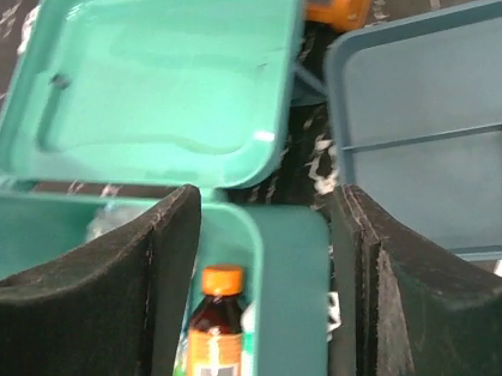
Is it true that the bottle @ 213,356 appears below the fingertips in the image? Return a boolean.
True.
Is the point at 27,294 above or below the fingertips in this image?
In the image, the point at 27,294 is below the fingertips.
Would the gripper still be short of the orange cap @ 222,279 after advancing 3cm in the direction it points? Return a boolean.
True
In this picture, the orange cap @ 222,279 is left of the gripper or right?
The answer is left.
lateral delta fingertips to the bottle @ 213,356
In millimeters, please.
That's 44mm to the left.
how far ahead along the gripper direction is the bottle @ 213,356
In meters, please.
0.007m from the fingertips.
